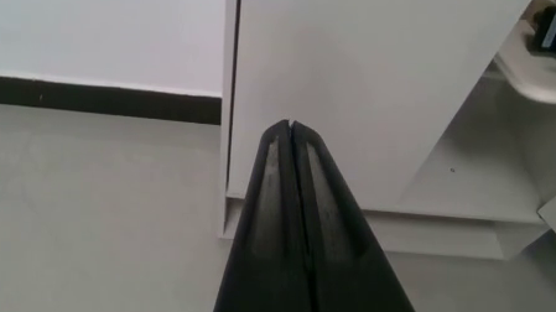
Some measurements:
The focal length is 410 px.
Input: Where in the image do you see the floor, and how far from the camera (in centimetres)?
Output: (48, 233), 66.2 cm
Input: Give the depth of the surface at (144, 72) relative to the camera. Give it in centimetres.
Output: 75.6
